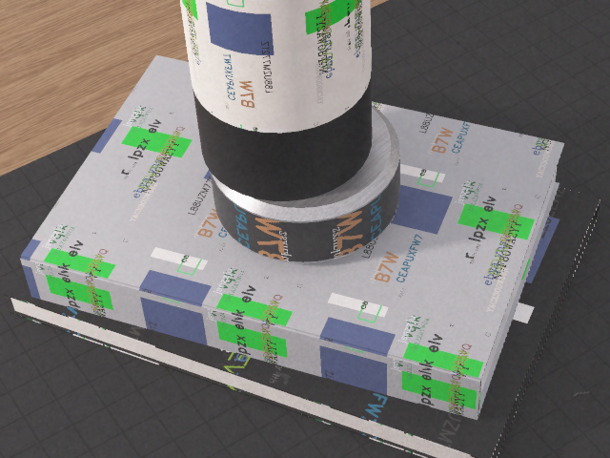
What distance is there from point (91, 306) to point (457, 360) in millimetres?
172

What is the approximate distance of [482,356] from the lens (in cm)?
56.5

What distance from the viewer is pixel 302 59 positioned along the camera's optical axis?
1.725 ft

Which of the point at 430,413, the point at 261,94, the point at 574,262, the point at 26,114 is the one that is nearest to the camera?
the point at 261,94

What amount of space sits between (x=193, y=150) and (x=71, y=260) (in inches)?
3.35

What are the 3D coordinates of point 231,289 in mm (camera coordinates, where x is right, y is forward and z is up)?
(-32, 595, -26)

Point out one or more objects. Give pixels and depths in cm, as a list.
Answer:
- book (314, 317): 58.3 cm

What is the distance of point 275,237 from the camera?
1.931 feet

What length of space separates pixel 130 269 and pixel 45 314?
0.189ft

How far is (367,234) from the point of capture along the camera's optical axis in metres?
0.598

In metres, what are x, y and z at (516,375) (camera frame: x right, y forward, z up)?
(0.091, 0.592, -0.063)

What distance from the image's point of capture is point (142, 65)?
184.7 cm

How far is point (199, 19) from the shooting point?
52.5cm

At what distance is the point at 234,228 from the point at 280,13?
0.126 meters

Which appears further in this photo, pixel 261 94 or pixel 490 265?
pixel 490 265

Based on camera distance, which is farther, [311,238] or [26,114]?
[26,114]

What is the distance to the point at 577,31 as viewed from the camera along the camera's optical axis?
2.517 ft

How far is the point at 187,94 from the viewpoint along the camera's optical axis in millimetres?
683
